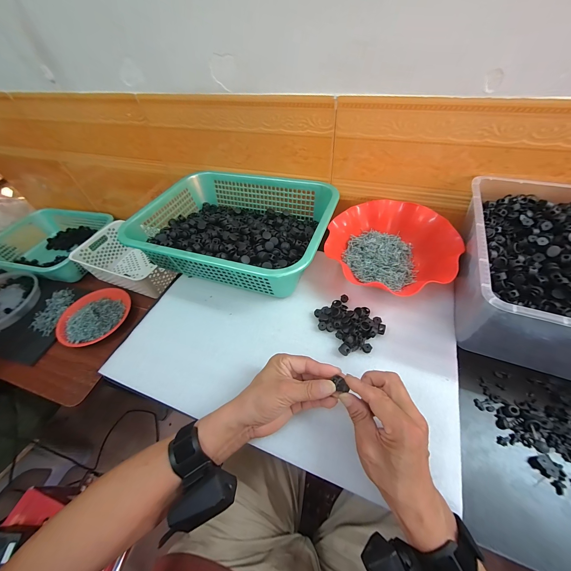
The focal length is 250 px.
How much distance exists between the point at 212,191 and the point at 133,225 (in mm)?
223

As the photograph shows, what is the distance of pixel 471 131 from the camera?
1.331 ft

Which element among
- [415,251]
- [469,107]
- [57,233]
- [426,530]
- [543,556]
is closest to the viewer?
[426,530]

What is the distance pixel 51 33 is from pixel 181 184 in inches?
15.94

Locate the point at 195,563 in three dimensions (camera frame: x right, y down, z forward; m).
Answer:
(-0.125, 0.387, 0.344)

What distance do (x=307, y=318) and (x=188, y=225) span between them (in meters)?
0.30

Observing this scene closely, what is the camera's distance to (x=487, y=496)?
0.911ft

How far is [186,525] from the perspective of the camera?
263 mm

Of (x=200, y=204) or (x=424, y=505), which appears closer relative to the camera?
(x=424, y=505)

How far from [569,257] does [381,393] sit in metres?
0.35

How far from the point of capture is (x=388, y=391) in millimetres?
269

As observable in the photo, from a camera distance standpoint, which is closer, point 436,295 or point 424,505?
point 424,505

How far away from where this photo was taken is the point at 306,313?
442 mm

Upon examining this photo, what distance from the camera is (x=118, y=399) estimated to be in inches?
43.45

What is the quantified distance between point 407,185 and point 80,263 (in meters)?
0.96

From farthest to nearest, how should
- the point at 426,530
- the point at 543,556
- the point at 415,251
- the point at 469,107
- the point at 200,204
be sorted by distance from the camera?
the point at 200,204 > the point at 415,251 > the point at 469,107 > the point at 543,556 > the point at 426,530

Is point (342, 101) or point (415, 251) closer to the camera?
point (342, 101)

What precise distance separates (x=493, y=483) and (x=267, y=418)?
0.27m

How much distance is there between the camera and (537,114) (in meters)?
0.36

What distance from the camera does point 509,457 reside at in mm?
299

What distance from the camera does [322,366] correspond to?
30.9cm

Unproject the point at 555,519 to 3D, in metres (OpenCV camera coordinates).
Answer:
(0.288, 0.250, 0.263)

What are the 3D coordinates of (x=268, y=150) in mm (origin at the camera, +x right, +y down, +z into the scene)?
(-37, -299, 547)
